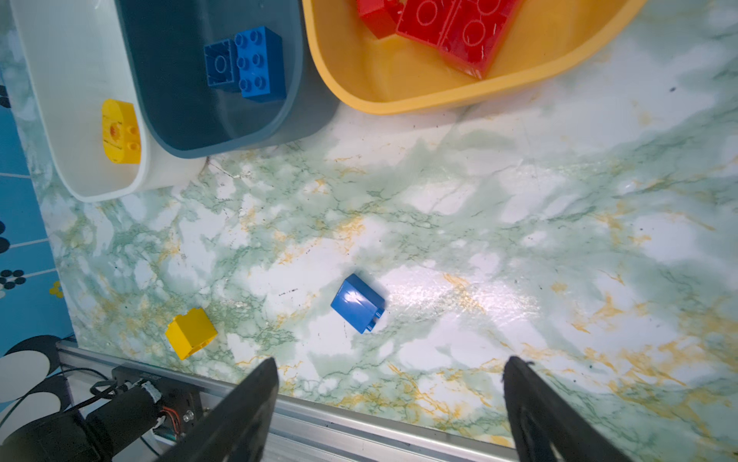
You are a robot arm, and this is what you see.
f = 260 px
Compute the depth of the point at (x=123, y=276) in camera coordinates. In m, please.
0.384 metres
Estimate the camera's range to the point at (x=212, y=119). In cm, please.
25.2 centimetres
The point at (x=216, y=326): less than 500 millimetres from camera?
yes
